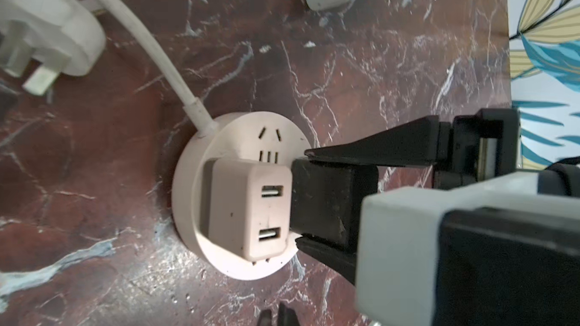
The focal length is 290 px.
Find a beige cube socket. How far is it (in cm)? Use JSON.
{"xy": [250, 209], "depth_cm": 12.1}
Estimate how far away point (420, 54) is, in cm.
37.8
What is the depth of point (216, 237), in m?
0.139
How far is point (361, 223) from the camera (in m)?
0.077
